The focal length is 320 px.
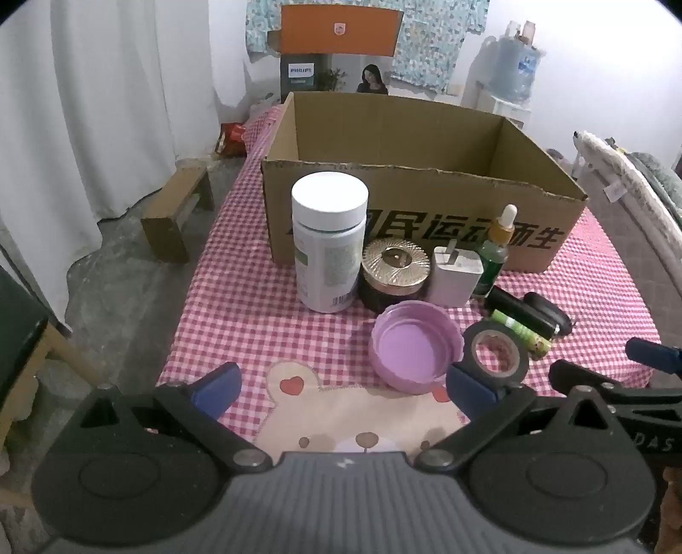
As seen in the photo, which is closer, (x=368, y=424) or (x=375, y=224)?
(x=368, y=424)

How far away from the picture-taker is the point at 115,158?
0.883 metres

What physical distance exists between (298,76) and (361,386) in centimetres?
119.5

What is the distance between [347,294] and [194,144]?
1449mm

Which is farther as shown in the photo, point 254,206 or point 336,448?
point 254,206

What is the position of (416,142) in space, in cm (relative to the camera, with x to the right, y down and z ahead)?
(10.1, -21.4, 41.0)

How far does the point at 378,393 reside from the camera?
0.725 feet

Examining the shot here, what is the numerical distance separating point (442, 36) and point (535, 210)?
1749mm

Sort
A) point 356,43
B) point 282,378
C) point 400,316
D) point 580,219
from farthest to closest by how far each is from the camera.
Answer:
point 356,43
point 580,219
point 400,316
point 282,378

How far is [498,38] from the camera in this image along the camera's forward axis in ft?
4.004

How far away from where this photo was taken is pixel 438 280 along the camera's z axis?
10.13 inches

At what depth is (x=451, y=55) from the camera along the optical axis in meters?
1.373

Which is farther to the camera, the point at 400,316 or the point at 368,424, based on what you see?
the point at 400,316

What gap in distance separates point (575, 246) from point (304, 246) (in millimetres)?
390

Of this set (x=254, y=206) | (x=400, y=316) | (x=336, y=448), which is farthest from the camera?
(x=254, y=206)

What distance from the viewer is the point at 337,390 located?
0.727ft

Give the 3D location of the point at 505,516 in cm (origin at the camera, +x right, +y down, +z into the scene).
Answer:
(2.7, 3.8, 3.9)

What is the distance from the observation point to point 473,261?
0.845ft

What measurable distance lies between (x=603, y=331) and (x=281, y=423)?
346 millimetres

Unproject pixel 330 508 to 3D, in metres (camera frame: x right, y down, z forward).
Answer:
(-0.003, 0.038, 0.046)

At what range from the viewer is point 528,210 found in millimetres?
249

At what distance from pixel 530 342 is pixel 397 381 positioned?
131 millimetres

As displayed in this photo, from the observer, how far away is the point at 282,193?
9.35 inches
